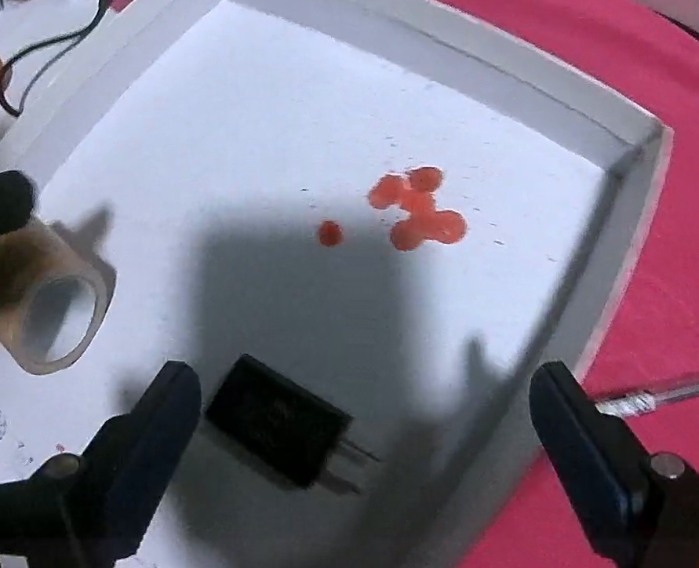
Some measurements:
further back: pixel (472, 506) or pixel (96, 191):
pixel (96, 191)
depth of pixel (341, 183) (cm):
20
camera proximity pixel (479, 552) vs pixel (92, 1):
pixel (479, 552)
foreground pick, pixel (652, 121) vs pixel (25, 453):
pixel (652, 121)
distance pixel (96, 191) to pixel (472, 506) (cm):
21
